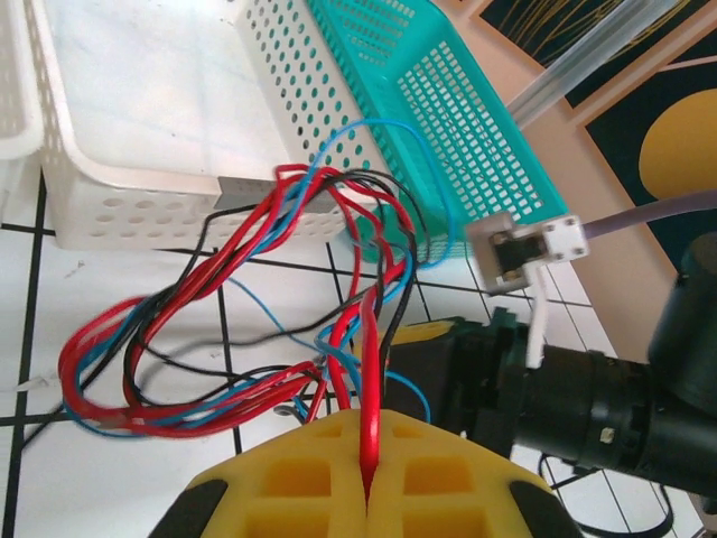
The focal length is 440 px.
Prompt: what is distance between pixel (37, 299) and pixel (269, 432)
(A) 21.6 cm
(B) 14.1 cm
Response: B

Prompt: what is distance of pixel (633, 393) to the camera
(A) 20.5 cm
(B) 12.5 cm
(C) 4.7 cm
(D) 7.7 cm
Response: A

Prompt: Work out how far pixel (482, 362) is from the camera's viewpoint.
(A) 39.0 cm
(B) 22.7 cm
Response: B

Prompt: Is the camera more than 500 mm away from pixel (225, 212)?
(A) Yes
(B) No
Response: B

